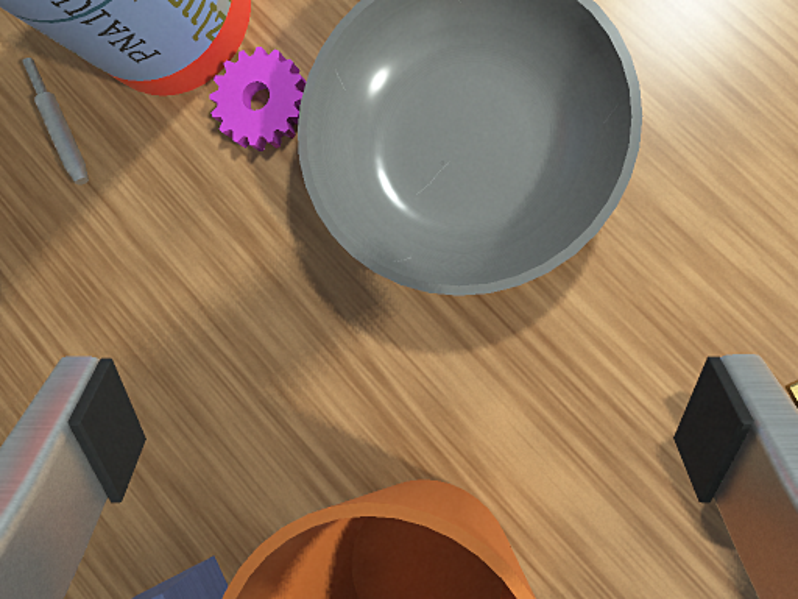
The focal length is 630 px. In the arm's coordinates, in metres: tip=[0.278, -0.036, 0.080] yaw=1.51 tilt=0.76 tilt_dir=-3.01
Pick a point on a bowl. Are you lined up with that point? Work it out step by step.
Bowl: pixel (469, 138)
Where the gripper would land, going straight down: (457, 369)
Gap right in the picture ≈ 0.005 m
Gap up in the picture ≈ 0.078 m
Picture right, in the arm's axes = (cos(yaw), sin(yaw)) = (cos(1.51), sin(1.51)) = (0.061, 0.998)
Picture up, in the arm's axes = (-sin(yaw), cos(yaw)) = (-0.998, 0.061)
Move = gap right · picture right + gap up · picture up = 0.005 · (0.061, 0.998) + 0.078 · (-0.998, 0.061) = (-0.078, 0.010) m
Goal = tip + move = (0.278, -0.036) + (-0.078, 0.010) = (0.200, -0.026) m
Length of the move = √((-0.078)² + 0.010²) = 0.079 m
Lined up (within 0.02 m)? 0.079 ≥ 0.02, so no
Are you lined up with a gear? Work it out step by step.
Gear: pixel (243, 89)
Where the gripper would land, going straight down: (457, 369)
Gap right in the picture ≈ -0.075 m
Gap up in the picture ≈ 0.100 m
Picture right, in the arm's axes = (cos(yaw), sin(yaw)) = (cos(1.51), sin(1.51)) = (0.061, 0.998)
Picture up, in the arm's axes = (-sin(yaw), cos(yaw)) = (-0.998, 0.061)
Move = gap right · picture right + gap up · picture up = -0.075 · (0.061, 0.998) + 0.100 · (-0.998, 0.061) = (-0.104, -0.069) m
Goal = tip + move = (0.278, -0.036) + (-0.104, -0.069) = (0.174, -0.105) m
Length of the move = √((-0.104)² + (-0.069)²) = 0.125 m
Lined up (within 0.02 m)? 0.125 ≥ 0.02, so no
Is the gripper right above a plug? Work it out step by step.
Plug: pixel (56, 127)
Where the gripper would land, going straight down: (457, 369)
Gap right in the picture ≈ -0.152 m
Gap up in the picture ≈ 0.091 m
Picture right, in the arm's axes = (cos(yaw), sin(yaw)) = (cos(1.51), sin(1.51)) = (0.061, 0.998)
Picture up, in the arm's axes = (-sin(yaw), cos(yaw)) = (-0.998, 0.061)
Move = gap right · picture right + gap up · picture up = -0.152 · (0.061, 0.998) + 0.091 · (-0.998, 0.061) = (-0.100, -0.146) m
Goal = tip + move = (0.278, -0.036) + (-0.100, -0.146) = (0.178, -0.182) m
Length of the move = √((-0.100)² + (-0.146)²) = 0.177 m
Lined up (within 0.02 m)? 0.177 ≥ 0.02, so no
